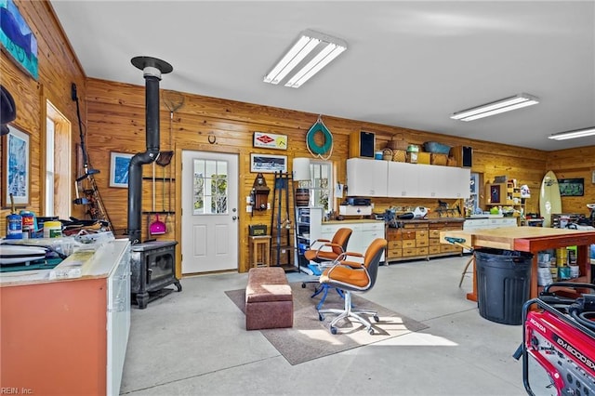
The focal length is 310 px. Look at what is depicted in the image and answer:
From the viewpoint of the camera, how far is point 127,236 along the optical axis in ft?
12.6

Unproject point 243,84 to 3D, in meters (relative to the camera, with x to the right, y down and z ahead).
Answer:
(-0.79, -1.66, 4.45)

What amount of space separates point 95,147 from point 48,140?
104 cm

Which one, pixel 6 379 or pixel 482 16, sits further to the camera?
pixel 482 16

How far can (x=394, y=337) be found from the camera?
2779 millimetres

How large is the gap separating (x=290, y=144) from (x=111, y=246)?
3.92 meters

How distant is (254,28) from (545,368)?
3427 millimetres

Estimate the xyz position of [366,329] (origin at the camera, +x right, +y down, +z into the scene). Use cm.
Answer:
(67, 127, 294)

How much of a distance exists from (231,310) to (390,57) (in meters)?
3.46

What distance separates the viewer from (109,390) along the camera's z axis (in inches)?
57.1

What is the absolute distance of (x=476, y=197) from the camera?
324 inches

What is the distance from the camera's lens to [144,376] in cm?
215

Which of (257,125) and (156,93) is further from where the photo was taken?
(257,125)

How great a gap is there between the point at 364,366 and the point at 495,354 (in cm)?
112

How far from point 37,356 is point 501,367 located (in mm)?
2876

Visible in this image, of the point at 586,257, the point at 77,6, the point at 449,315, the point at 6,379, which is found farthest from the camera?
the point at 586,257

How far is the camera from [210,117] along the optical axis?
16.5 feet

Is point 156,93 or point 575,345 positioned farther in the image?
point 156,93

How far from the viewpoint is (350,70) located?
3.97m

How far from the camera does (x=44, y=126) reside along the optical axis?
2.60 metres

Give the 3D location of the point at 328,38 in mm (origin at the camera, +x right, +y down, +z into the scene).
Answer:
(320, -1636, 3139)

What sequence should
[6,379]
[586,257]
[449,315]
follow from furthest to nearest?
1. [586,257]
2. [449,315]
3. [6,379]

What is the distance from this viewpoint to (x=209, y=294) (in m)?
4.04
